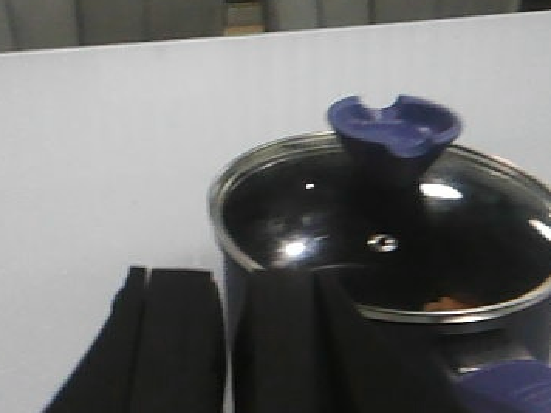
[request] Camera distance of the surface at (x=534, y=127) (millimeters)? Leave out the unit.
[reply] 690
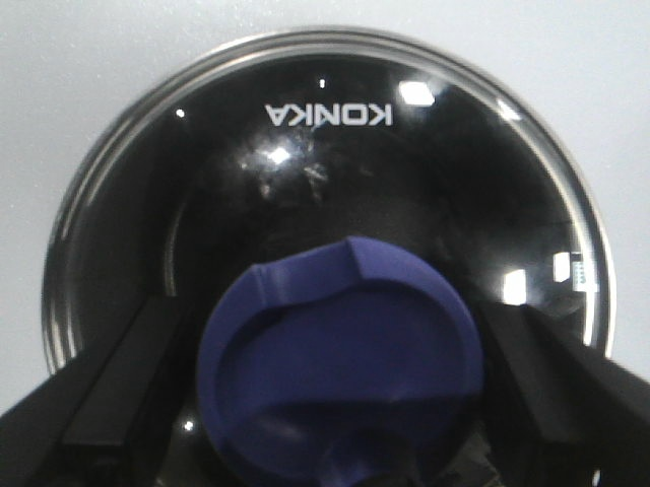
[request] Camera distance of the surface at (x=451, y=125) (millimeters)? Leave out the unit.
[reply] 150
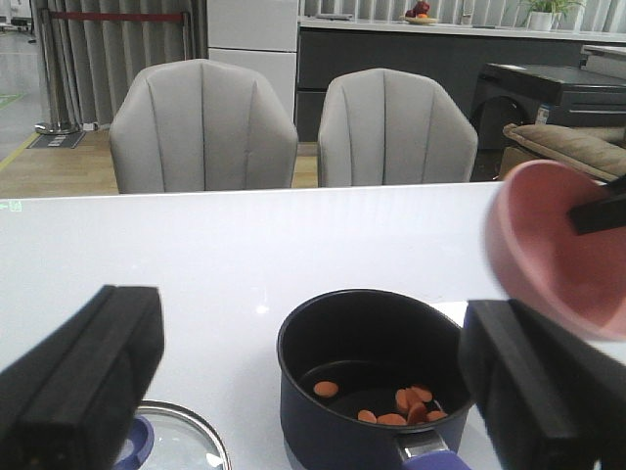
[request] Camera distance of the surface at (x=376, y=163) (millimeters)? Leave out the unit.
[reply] 1447
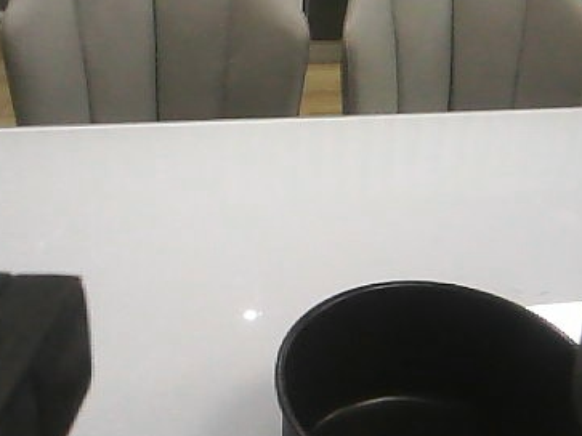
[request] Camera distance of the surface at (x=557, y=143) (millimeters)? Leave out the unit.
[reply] 912
